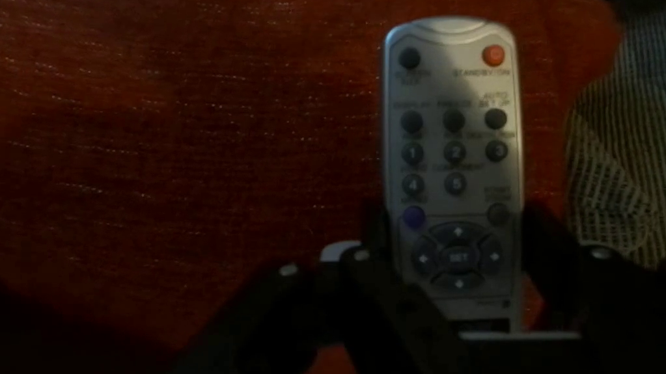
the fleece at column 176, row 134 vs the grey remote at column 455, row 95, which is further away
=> the fleece
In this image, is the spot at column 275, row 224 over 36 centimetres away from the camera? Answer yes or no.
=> no
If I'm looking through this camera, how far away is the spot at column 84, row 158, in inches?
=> 11.8 inches
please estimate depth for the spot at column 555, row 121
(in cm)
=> 25.4 centimetres
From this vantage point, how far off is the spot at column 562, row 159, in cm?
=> 25.7 centimetres
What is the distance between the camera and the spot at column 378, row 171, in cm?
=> 26.8 centimetres
